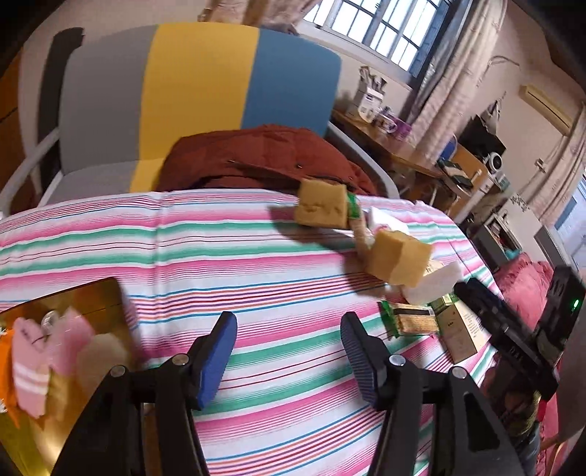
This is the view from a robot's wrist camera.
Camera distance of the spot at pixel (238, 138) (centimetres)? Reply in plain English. I'd estimate 41.3 cm.
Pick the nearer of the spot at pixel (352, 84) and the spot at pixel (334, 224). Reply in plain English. Going with the spot at pixel (334, 224).
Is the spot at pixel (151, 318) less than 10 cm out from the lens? No
